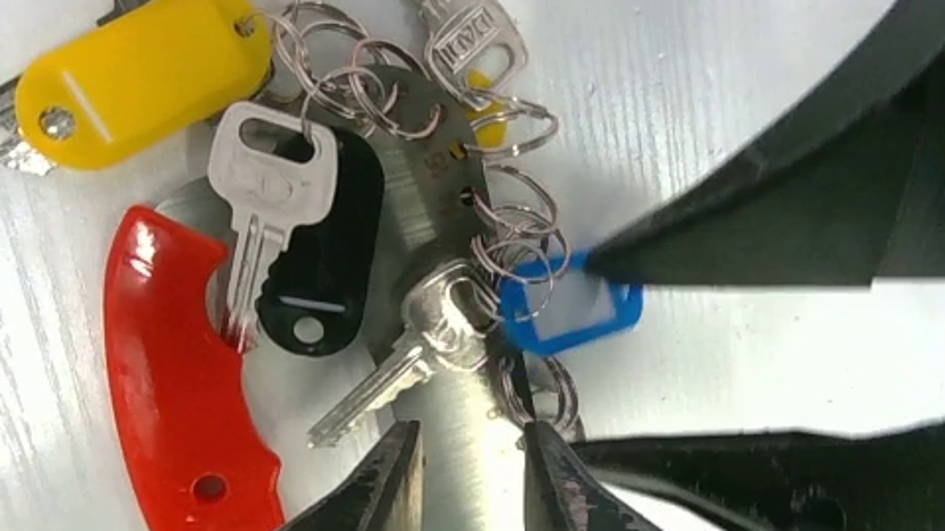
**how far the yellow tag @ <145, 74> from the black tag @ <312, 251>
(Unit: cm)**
4.4 cm

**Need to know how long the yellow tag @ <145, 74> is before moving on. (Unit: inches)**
1.9 in

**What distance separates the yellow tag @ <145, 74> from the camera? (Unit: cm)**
14.0 cm

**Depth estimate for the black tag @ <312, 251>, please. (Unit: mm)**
154 mm

